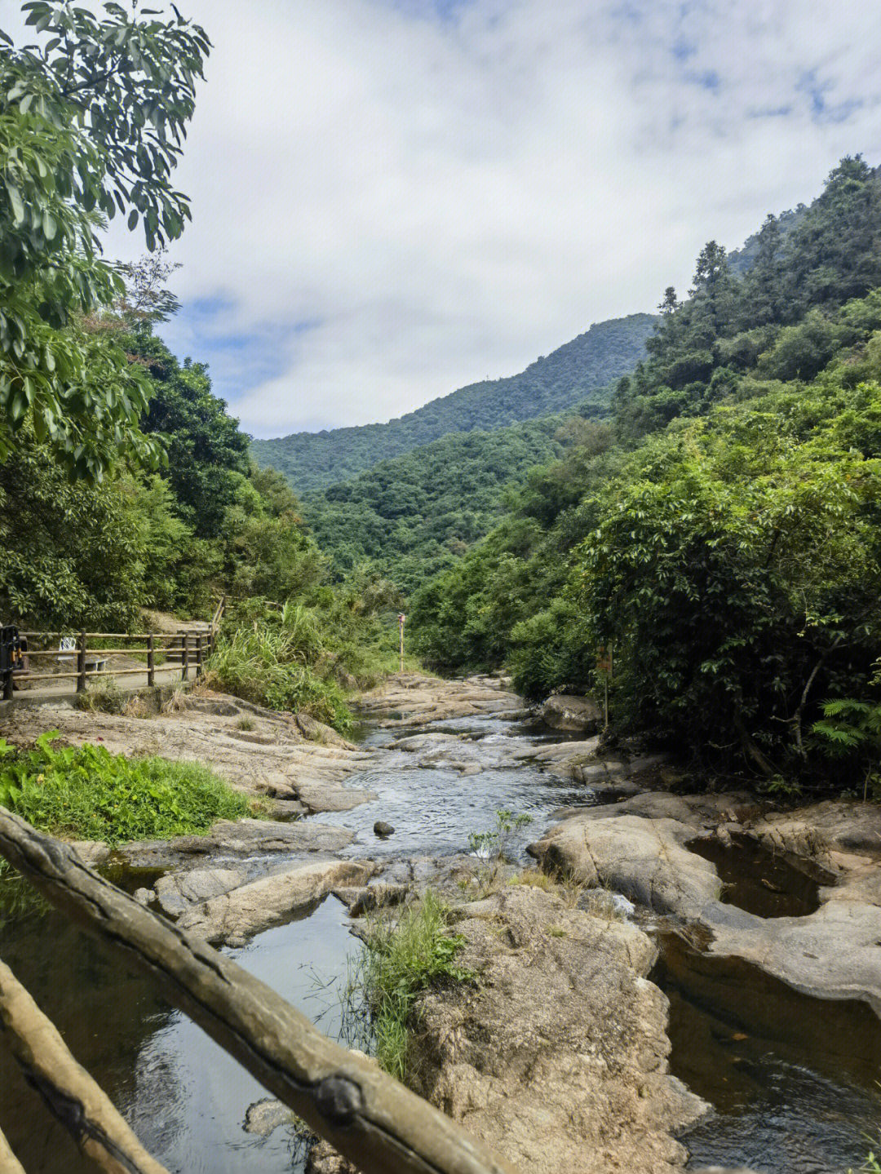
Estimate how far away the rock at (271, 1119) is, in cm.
398.8
